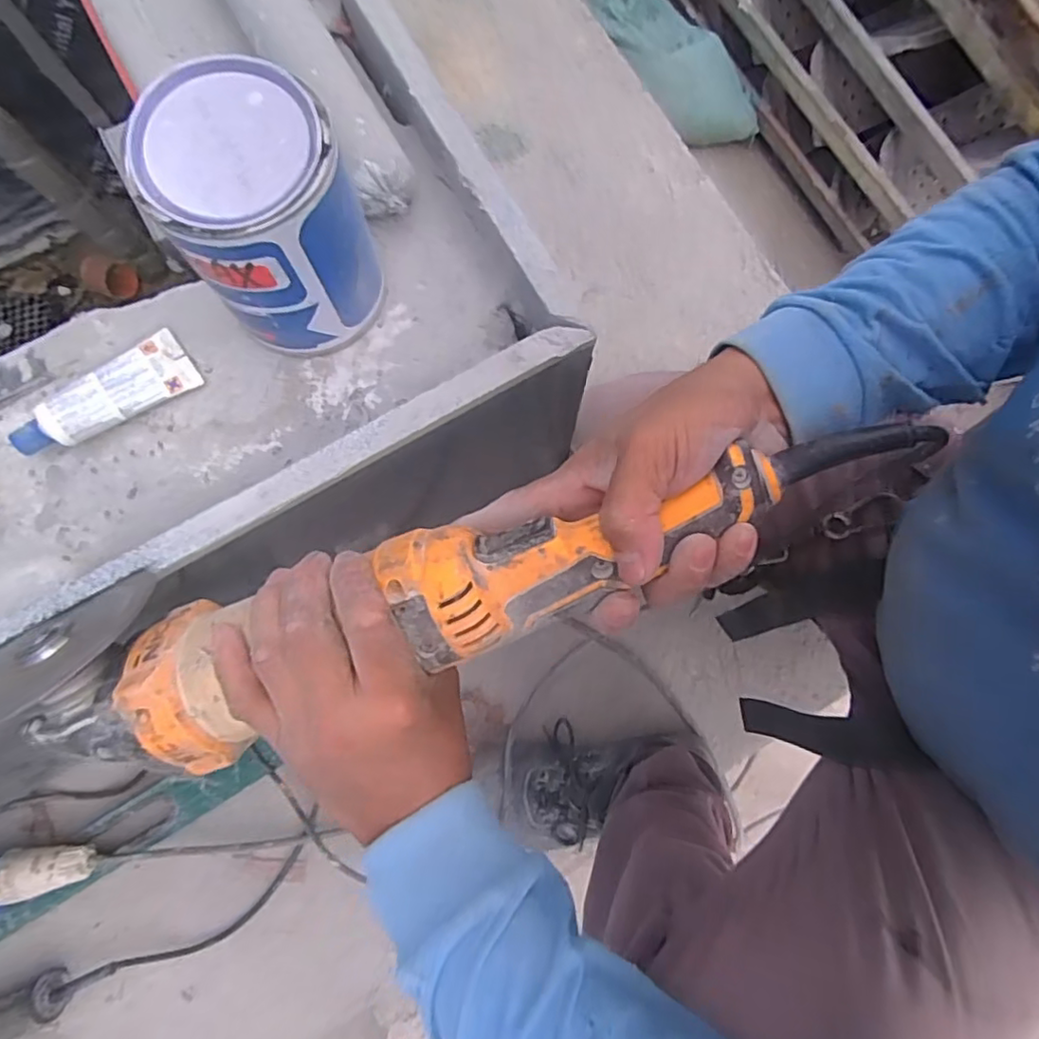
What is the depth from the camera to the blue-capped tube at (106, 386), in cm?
38.4
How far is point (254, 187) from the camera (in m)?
0.302
